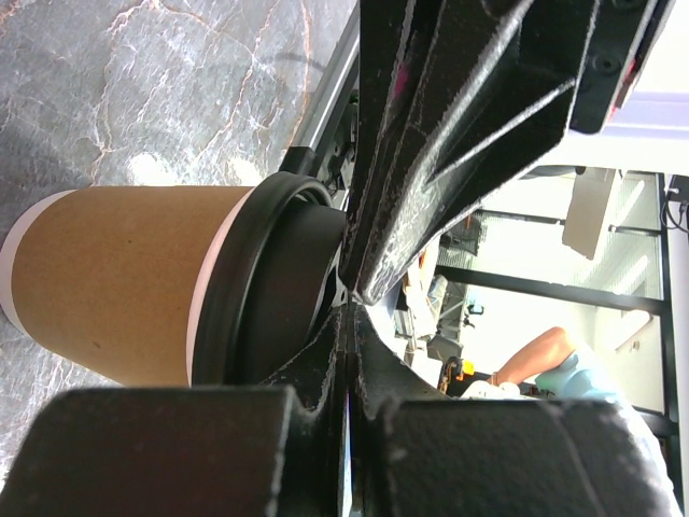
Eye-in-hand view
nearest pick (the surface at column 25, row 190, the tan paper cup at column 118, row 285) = tan paper cup at column 118, row 285
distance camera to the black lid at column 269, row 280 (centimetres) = 10.4
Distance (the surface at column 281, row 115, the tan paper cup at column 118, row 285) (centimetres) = 21.9
